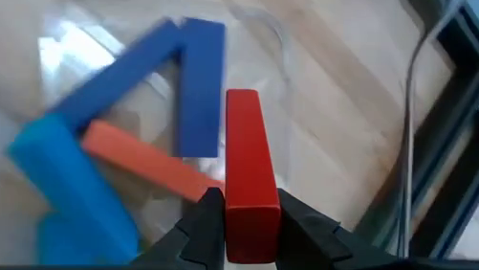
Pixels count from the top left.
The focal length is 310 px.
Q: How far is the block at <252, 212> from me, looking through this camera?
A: 87 millimeters
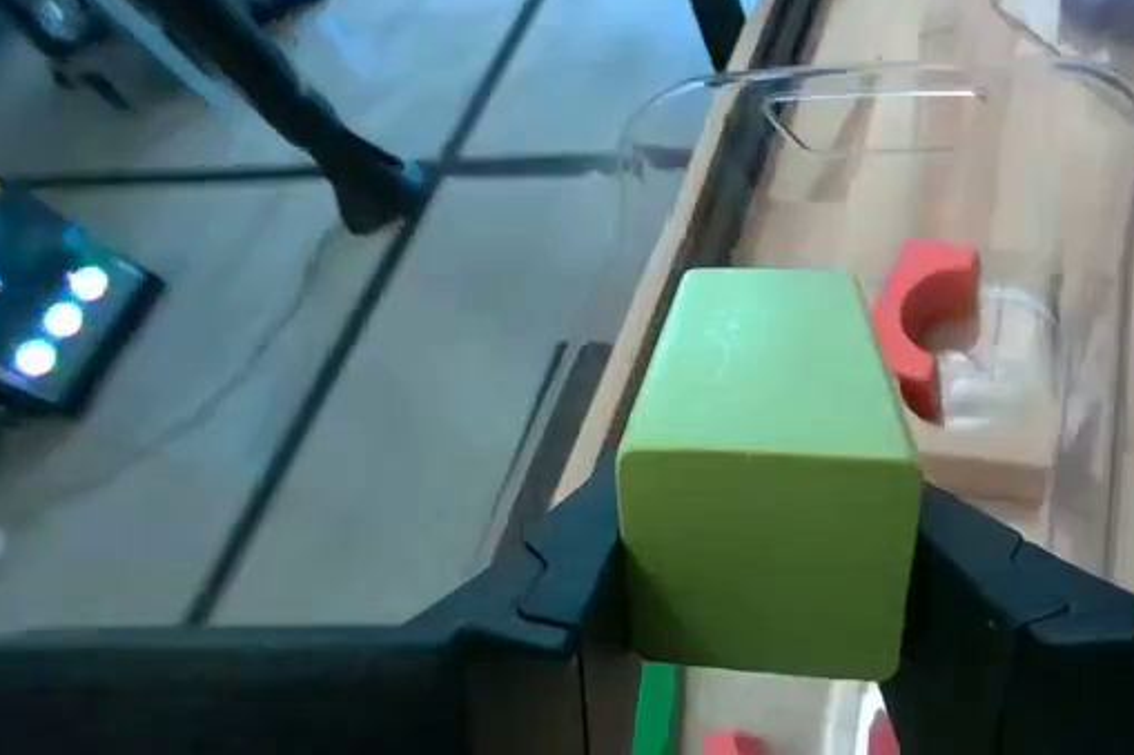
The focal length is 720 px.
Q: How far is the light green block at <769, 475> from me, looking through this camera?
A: 71 millimeters
